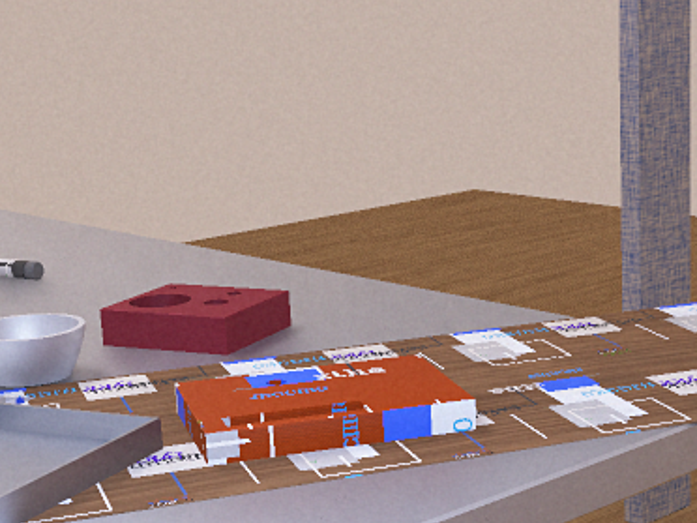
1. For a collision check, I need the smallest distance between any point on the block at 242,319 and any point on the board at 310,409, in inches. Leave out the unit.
4.8
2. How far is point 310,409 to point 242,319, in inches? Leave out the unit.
8.7
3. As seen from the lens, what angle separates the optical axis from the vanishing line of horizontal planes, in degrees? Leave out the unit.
11
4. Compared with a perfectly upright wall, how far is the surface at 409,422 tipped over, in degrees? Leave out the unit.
0
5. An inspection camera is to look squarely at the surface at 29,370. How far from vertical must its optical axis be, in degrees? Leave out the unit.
67
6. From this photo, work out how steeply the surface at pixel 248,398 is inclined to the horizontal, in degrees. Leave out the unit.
0
